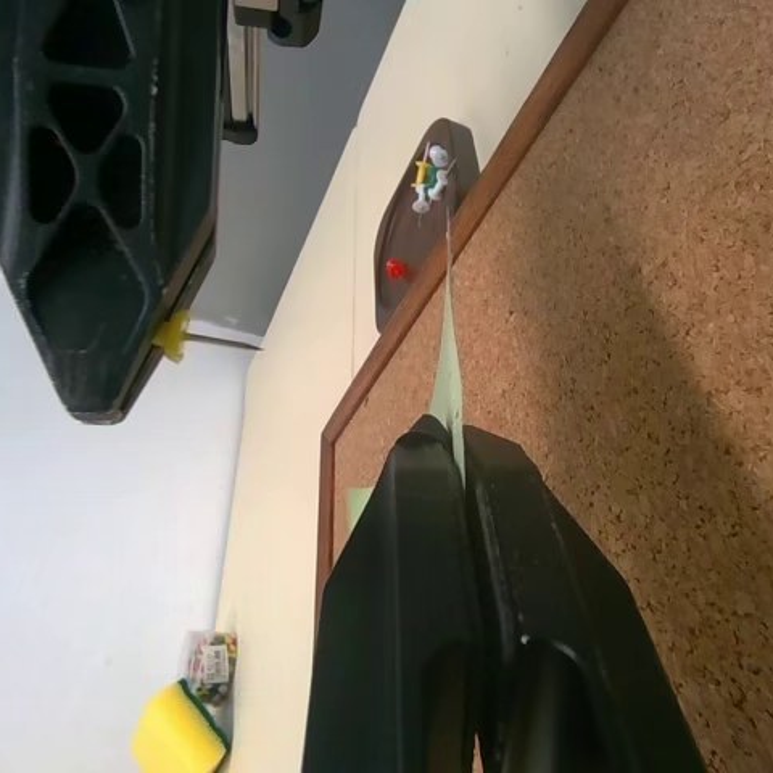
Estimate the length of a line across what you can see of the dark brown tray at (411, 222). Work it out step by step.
Physical size ≈ 9.3 cm
Opposite edges: (375, 286), (466, 128)
Apparent size = √((466 - 375)² + (286 - 128)²) = 182 px
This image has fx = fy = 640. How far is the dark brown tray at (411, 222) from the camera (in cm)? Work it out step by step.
Depth = focal length × physical size / apparent size = 640 × 9.3 / 182 = 32.7 cm
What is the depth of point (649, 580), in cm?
12.1
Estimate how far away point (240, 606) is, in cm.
52.0
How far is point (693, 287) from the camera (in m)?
0.127
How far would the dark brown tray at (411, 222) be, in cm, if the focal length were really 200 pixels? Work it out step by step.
Depth = focal length × physical size / apparent size = 200 × 9.3 / 182 = 10.2 cm
